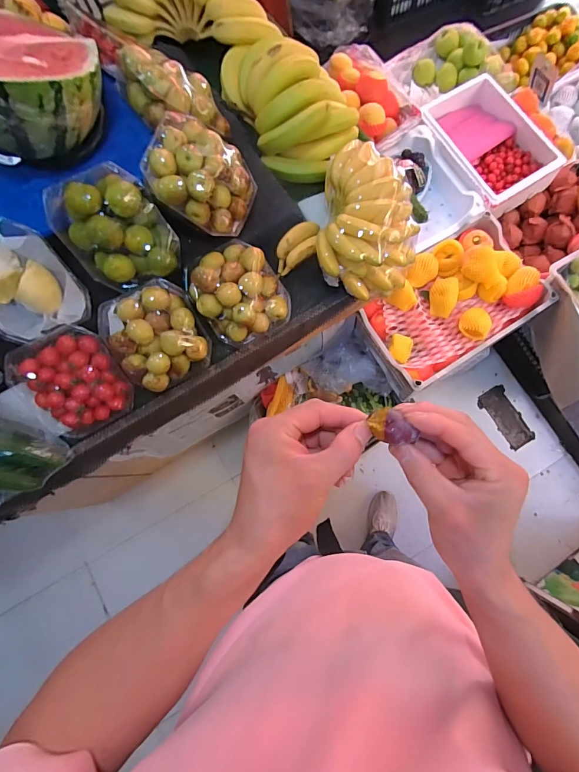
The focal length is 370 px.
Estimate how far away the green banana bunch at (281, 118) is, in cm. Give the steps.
Endpoints: (229, 48), (322, 180)
Physical size ≈ 30.0 cm
Apparent size = √((322 − 229)² + (180 − 48)²) = 161 px
Depth = focal length × physical size ÷ apparent size = 370 × 30.0 ÷ 161 = 68.9 cm
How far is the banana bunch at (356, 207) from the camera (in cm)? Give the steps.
Endpoints: (370, 142), (284, 276)
Physical size ≈ 26.7 cm
Apparent size = √((370 − 284)² + (276 − 142)²) = 159 px
Depth = focal length × physical size ÷ apparent size = 370 × 26.7 ÷ 159 = 62.1 cm
